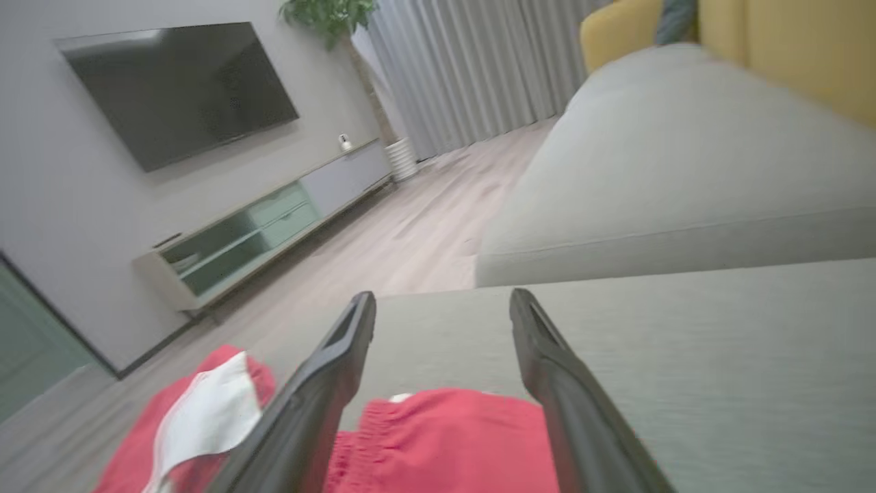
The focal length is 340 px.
In terms of depth, which comes first from the camera: the yellow seat or the wall television?
The yellow seat
Could you tell me the width of the wall television?
0.74 metres
How far is the cloth to the wall television?
2.68 metres
